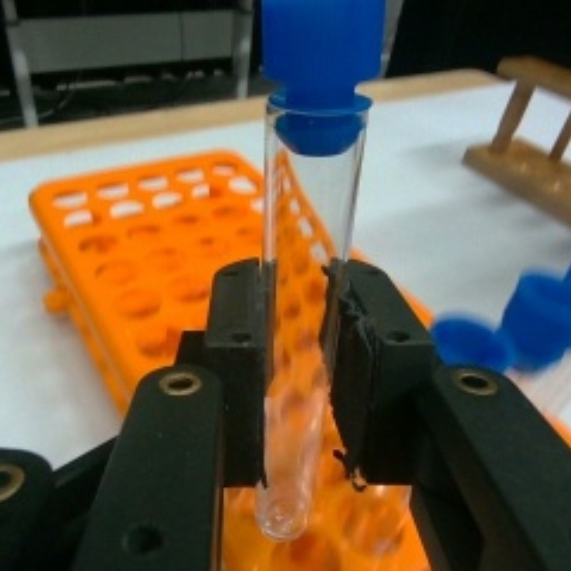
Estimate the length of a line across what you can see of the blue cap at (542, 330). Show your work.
True size ≈ 1.9 cm
Opposite edges: (525, 366), (567, 283)
Apparent size = √((567 - 525)² + (366 - 283)²) = 93 px
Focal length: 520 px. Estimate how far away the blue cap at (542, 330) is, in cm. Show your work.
Depth = focal length · true size / apparent size = 520 · 1.9 / 93 = 10.6 cm
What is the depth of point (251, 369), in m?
0.078
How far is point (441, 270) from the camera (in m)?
0.322
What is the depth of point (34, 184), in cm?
35.8
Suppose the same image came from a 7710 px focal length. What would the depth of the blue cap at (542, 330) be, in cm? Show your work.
Depth = focal length · true size / apparent size = 7710 · 1.9 / 93 = 157.5 cm
